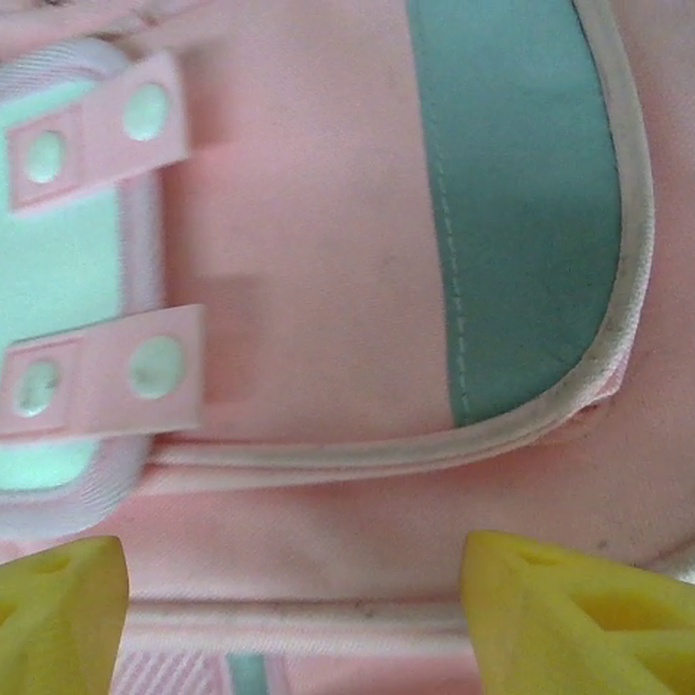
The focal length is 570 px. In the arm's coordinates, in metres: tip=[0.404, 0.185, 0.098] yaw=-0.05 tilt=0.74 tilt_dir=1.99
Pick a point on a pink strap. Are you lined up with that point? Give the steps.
Pink strap: pixel (103, 141)
Spot straight below the gripper: (313, 554)
Error right in the image: about -0.050 m
Error up in the image: about 0.094 m
Image right, in the arm's axes = (cos(yaw), sin(yaw)) = (cos(-0.05), sin(-0.05)) = (0.999, -0.050)
Image up, in the arm's axes = (-sin(yaw), cos(yaw)) = (0.050, 0.999)
Move = error right * image right + error up * image up = -0.050 * (0.999, -0.050) + 0.094 * (0.050, 0.999) = (-0.045, 0.096) m
New position = tip + move = (0.404, 0.185) + (-0.045, 0.096) = (0.359, 0.281) m
Distance to move = sqrt((-0.045)^2 + 0.096^2) = 0.106 m
Lined up (within 0.02 m)? 0.106 >= 0.02, so no
